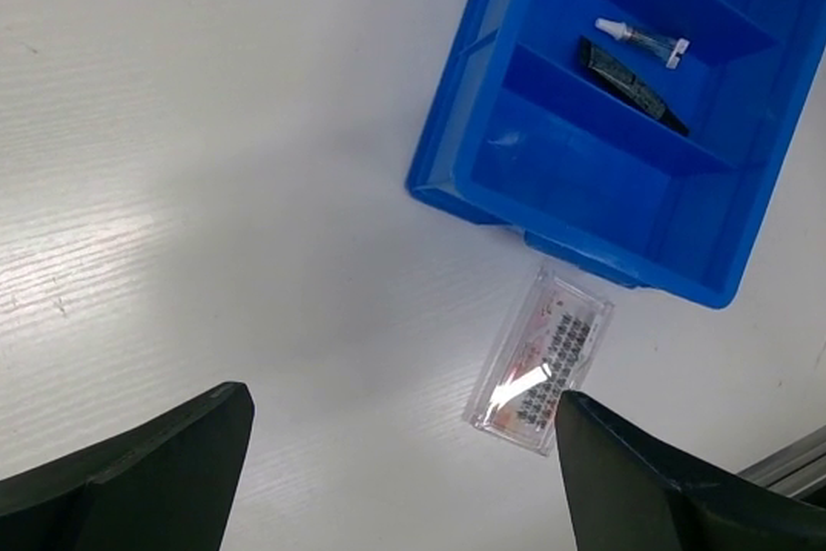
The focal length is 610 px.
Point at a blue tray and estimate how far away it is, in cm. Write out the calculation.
Location: (535, 151)
Edge pixels: (461, 26), (789, 139)
Size in the image = sqrt((789 - 461)^2 + (139 - 26)^2) = 347 px
True size ≈ 20.6 cm
Depth = focal length * true size / size in the image = 610 * 20.6 / 347 = 36.2 cm
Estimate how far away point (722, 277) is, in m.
0.360
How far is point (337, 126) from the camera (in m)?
0.343
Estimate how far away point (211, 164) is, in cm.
32.2
